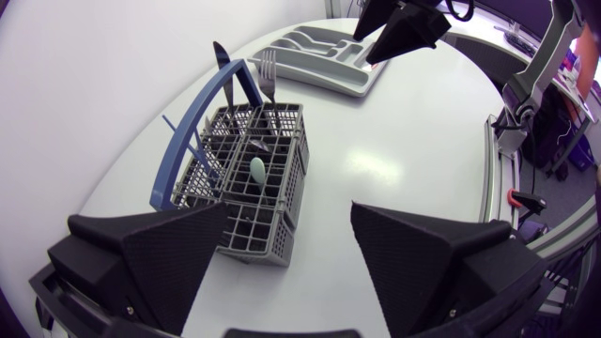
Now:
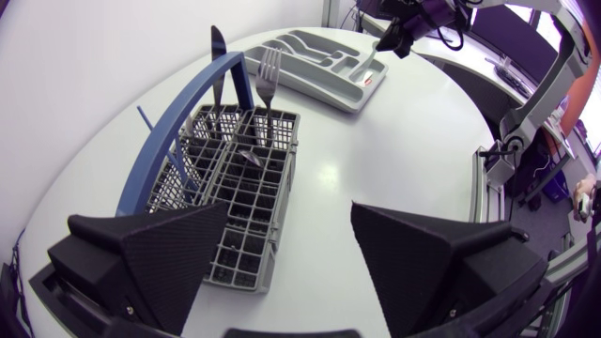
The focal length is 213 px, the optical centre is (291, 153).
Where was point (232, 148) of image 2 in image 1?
[246, 140]
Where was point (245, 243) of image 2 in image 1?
[258, 215]
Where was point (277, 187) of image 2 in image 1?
[284, 167]
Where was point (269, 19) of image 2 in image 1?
[274, 18]
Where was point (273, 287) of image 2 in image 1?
[293, 263]
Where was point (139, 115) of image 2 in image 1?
[164, 122]
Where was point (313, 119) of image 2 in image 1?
[321, 107]
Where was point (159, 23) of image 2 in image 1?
[170, 39]
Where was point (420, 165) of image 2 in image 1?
[429, 139]
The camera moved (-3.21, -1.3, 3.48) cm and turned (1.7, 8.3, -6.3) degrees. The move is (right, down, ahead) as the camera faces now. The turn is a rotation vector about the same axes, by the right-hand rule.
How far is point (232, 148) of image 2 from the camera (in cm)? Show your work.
In image 1: (246, 140)
Lens distortion: small
Without the rotation = (246, 140) rotated by (-1.7, -8.3, 6.3) degrees = (214, 139)
Shift in x = 214 - 232 = -18 px
Pixels from centre = 214 - 291 = -77 px
Depth = (focal length * move right - pixels from centre * move ahead) / shift = (213 * (-3.21) - (-77) * 3.48) / (-18) = (-683.73 - (-267.96)) / (-18) = -415.77 / (-18) = 23.1 cm
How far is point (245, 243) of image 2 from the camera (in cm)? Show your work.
In image 1: (258, 215)
Lens distortion: too large to triangulate
Depth ≈ 17.2 cm
